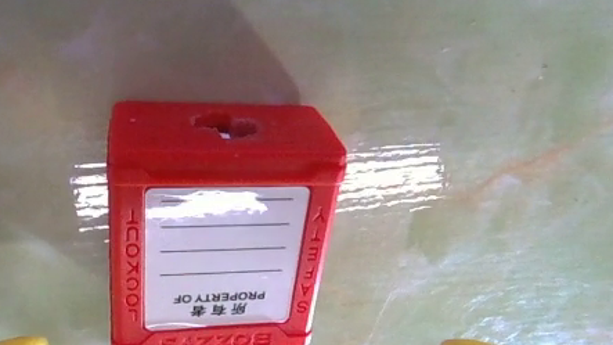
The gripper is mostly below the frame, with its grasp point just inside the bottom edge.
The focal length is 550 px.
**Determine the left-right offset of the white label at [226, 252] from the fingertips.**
left: 0.3 centimetres

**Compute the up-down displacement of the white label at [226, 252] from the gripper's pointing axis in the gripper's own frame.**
up: 1.4 centimetres

